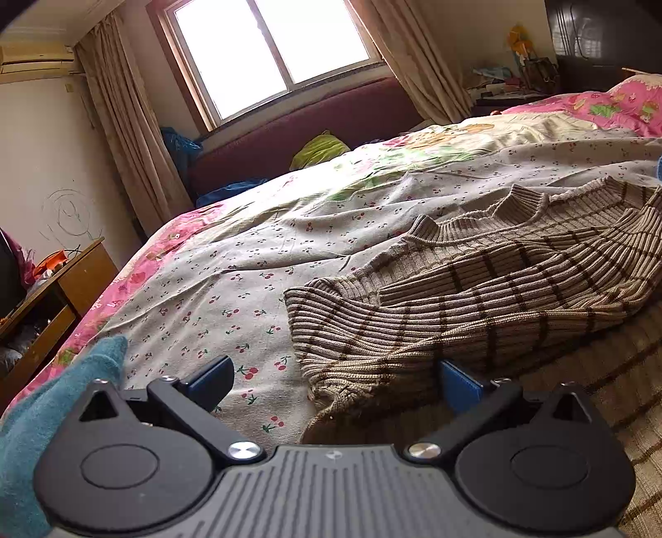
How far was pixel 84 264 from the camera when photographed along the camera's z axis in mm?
1002

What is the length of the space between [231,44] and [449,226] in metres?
2.486

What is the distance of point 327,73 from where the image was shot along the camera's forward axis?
1.861 meters

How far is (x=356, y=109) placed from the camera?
177.6cm

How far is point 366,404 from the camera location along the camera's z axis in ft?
0.447

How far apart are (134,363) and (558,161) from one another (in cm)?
66.6

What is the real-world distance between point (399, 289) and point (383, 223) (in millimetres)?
160

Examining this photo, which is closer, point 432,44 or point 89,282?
point 89,282

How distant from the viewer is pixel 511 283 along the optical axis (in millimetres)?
175

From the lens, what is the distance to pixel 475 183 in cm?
41.0

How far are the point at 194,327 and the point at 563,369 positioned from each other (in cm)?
31.1

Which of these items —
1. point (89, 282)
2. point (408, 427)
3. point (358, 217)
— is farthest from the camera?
point (89, 282)

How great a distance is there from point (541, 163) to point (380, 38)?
175.5 centimetres

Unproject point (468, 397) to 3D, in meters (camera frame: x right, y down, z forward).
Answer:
(0.049, 0.040, 0.100)

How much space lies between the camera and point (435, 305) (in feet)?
0.608

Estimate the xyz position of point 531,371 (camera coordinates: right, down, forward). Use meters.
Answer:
(0.102, 0.043, 0.130)

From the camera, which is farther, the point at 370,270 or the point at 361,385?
the point at 370,270

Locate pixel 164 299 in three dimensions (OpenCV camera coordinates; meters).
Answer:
(-0.244, 0.017, 0.399)

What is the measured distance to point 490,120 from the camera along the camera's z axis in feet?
2.534

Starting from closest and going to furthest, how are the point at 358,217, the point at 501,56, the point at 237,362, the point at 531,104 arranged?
1. the point at 237,362
2. the point at 358,217
3. the point at 531,104
4. the point at 501,56

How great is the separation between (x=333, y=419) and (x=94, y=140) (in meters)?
2.613

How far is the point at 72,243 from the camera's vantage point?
1.381m

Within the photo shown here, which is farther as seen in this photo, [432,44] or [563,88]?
[432,44]
